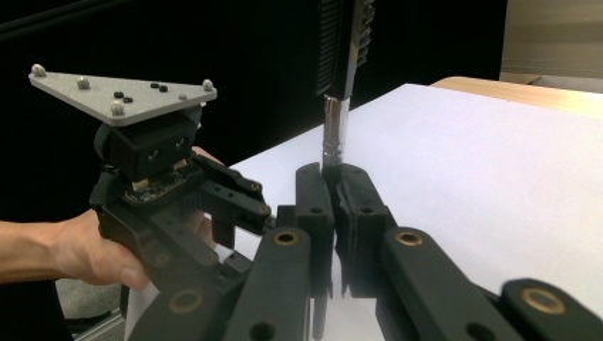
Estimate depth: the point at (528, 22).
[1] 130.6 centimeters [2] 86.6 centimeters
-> 1
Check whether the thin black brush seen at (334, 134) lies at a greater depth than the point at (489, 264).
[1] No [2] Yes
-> 1
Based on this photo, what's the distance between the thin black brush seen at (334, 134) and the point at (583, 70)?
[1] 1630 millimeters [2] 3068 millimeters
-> 1
